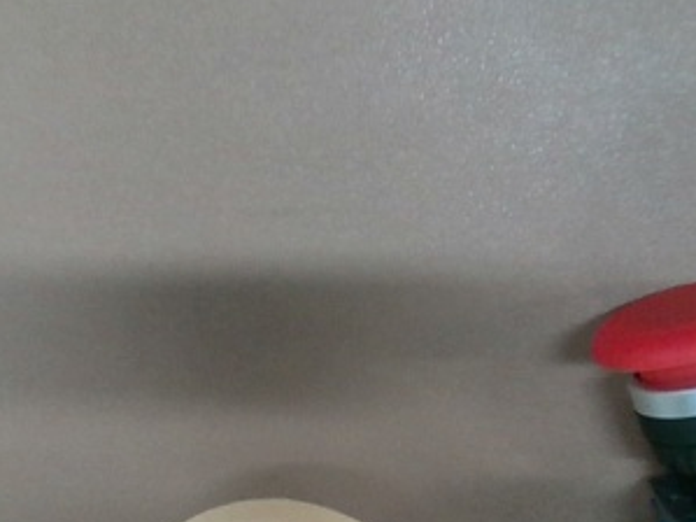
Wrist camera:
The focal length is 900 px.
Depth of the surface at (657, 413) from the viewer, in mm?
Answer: ~175 mm
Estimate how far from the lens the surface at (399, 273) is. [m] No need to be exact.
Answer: ~0.20 m
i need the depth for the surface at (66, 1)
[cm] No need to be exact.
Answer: ~20 cm
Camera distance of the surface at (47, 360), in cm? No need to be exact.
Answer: ~21 cm
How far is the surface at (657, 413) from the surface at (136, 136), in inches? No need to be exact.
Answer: ~5 in
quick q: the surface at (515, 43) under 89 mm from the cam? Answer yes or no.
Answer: no
